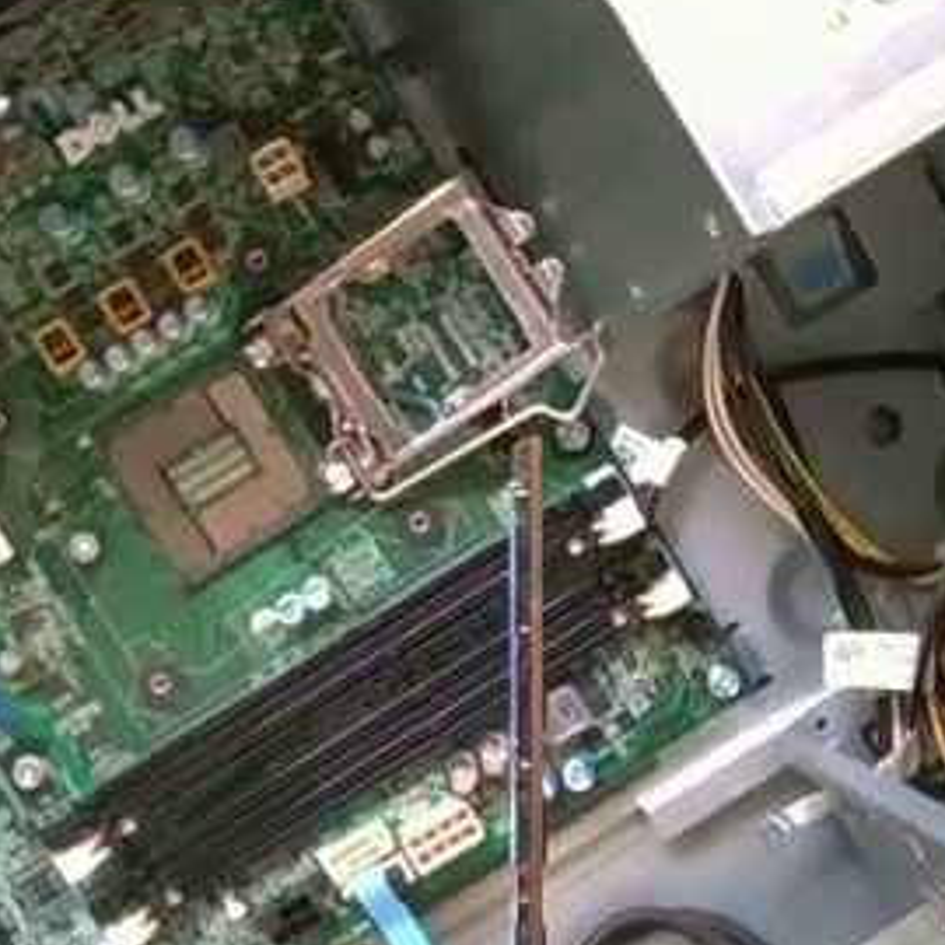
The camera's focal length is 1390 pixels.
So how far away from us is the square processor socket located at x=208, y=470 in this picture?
33.6 centimeters

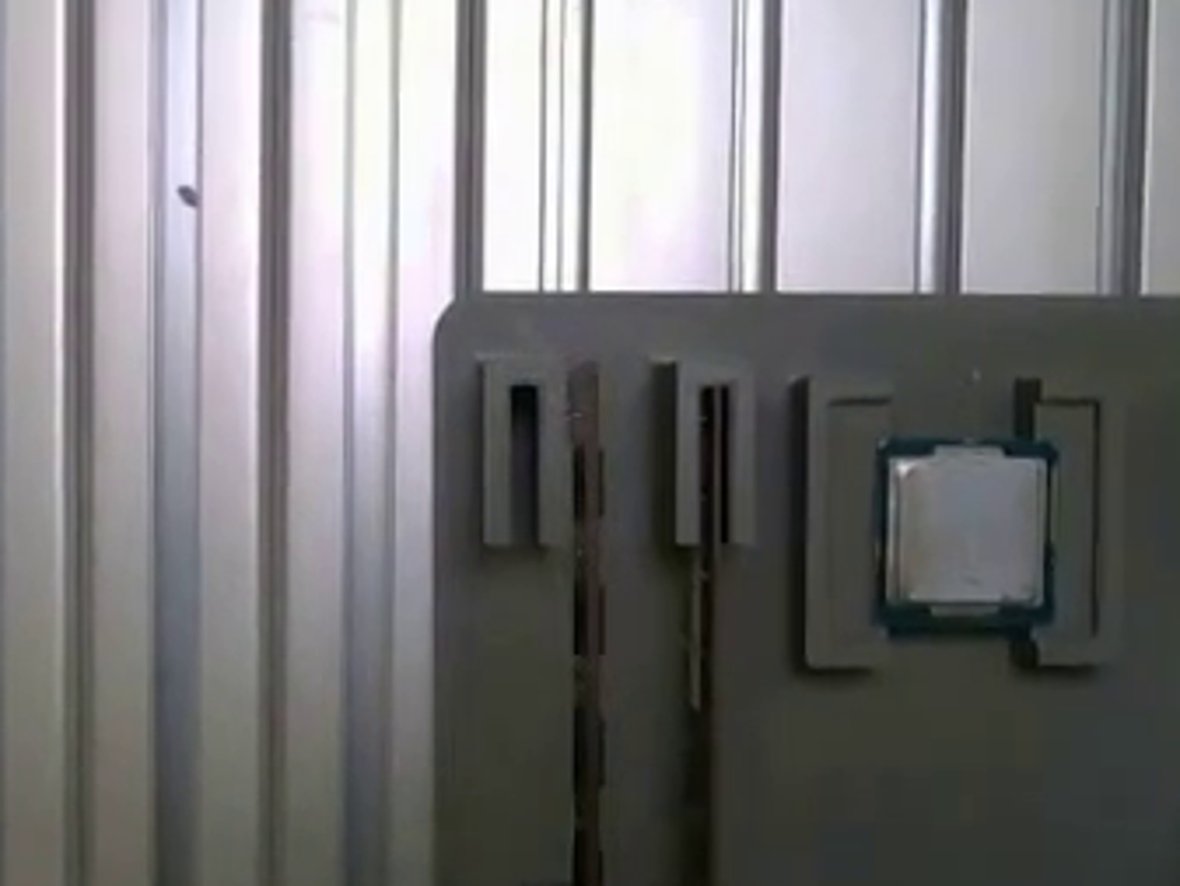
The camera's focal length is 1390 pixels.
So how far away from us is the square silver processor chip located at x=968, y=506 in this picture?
27.0 centimeters

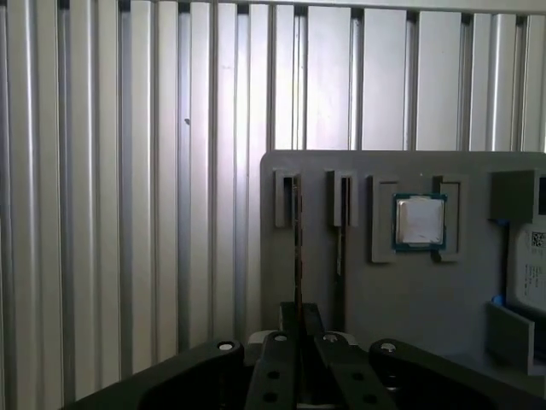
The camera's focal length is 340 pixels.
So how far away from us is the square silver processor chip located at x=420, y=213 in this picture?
21.9 centimeters

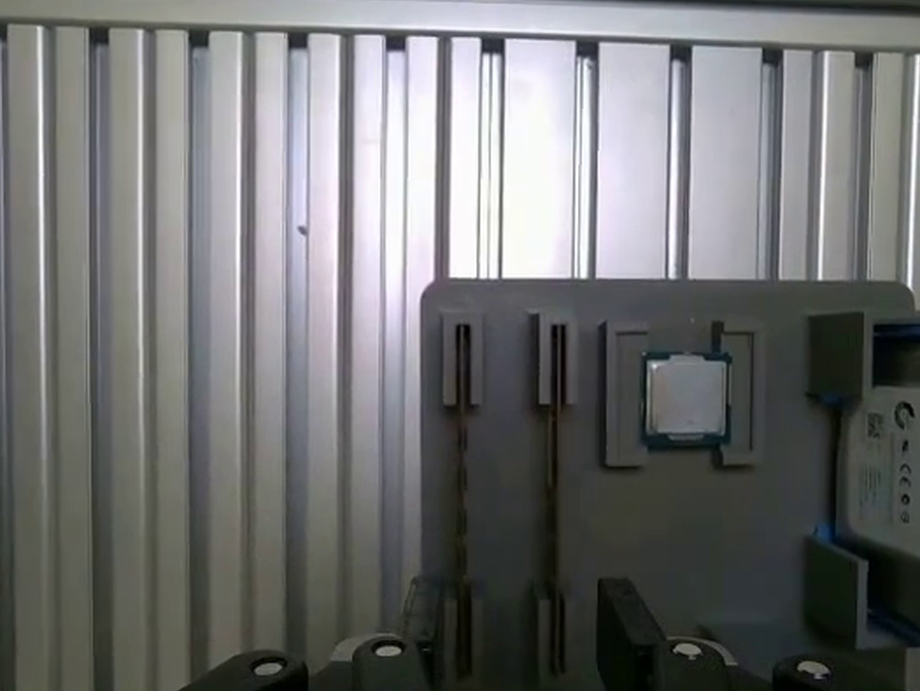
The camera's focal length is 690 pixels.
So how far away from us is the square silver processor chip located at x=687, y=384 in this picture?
27.2 centimeters

